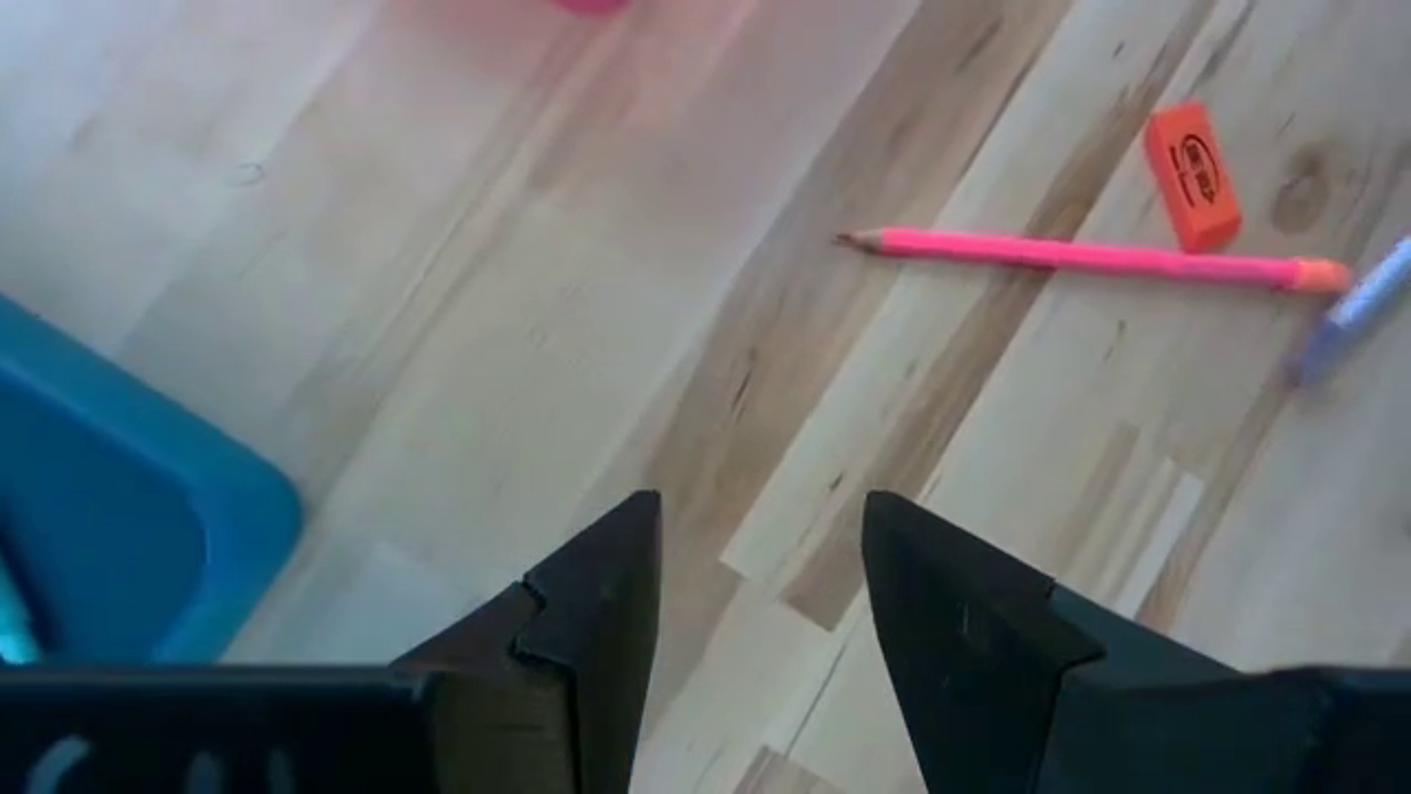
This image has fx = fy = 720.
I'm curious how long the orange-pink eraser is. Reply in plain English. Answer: It's 5.3 cm long.
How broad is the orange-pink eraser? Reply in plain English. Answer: Just about 2.4 cm.
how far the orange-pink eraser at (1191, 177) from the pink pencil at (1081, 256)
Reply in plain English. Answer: I'd say 5.2 cm.
